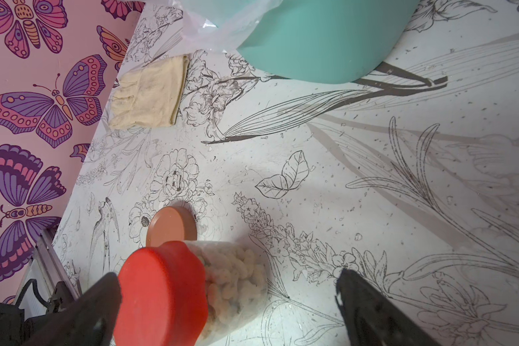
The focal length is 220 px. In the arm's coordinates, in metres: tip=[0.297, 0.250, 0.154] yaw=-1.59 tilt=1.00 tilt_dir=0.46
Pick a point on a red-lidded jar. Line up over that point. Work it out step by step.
Red-lidded jar: at (192, 285)
Going straight down, the gripper lands at: (322, 270)
Error right in the picture ~ -0.053 m
Error up in the picture ~ -0.005 m
Picture right, in the arm's axes = (cos(yaw), sin(yaw)) = (cos(-1.59), sin(-1.59)) = (-0.019, -1.000)
Picture up, in the arm's axes = (-sin(yaw), cos(yaw)) = (1.000, -0.019)
Move = error right * picture right + error up * picture up = -0.053 * (-0.019, -1.000) + (-0.005) * (1.000, -0.019) = (-0.004, 0.053) m
Target = tip + move = (0.297, 0.250) + (-0.004, 0.053) = (0.293, 0.303) m
Length of the move = sqrt((-0.004)**2 + 0.053**2) = 0.053 m
Lined up before moving (within 0.02 m)? 0.053 >= 0.02, so no
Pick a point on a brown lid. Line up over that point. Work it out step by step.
Brown lid: at (172, 226)
Going straight down, the gripper lands at: (322, 270)
Error right in the picture ~ -0.184 m
Error up in the picture ~ 0.045 m
Picture right, in the arm's axes = (cos(yaw), sin(yaw)) = (cos(-1.59), sin(-1.59)) = (-0.019, -1.000)
Picture up, in the arm's axes = (-sin(yaw), cos(yaw)) = (1.000, -0.019)
Move = error right * picture right + error up * picture up = -0.184 * (-0.019, -1.000) + 0.045 * (1.000, -0.019) = (0.048, 0.183) m
Target = tip + move = (0.297, 0.250) + (0.048, 0.183) = (0.345, 0.433) m
Length of the move = sqrt(0.048**2 + 0.183**2) = 0.189 m
Lined up before moving (within 0.02 m)? 0.189 >= 0.02, so no
